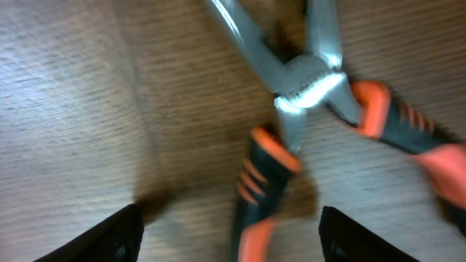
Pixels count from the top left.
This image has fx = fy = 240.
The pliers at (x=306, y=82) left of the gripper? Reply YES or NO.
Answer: NO
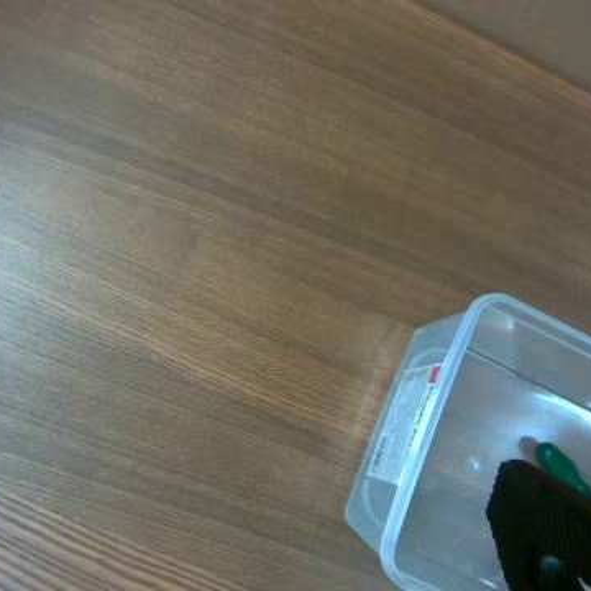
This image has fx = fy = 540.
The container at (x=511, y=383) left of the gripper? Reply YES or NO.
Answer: NO
